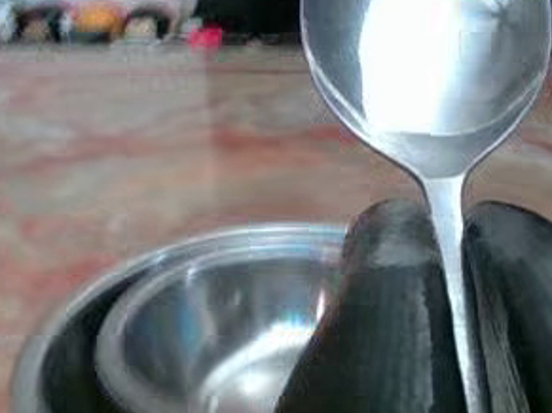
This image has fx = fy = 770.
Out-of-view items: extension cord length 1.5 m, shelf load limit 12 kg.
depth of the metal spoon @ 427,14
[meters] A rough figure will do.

0.12 m.

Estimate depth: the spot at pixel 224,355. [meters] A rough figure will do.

0.28 m.

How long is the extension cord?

1.5 m

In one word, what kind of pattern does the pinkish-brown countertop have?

Marbled

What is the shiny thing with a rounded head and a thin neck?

A metal spoon

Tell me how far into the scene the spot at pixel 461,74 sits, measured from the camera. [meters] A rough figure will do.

0.12 m.

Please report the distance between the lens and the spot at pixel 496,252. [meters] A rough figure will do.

0.08 m.

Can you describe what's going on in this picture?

A shiny spoon is held upright between two dark gripper fingers in front of the camera. Behind it, rounded metal bowls sit nested on a surface with a reddish, streaky pattern. Some blurry, colorful items are visible along the far edge at the top left.

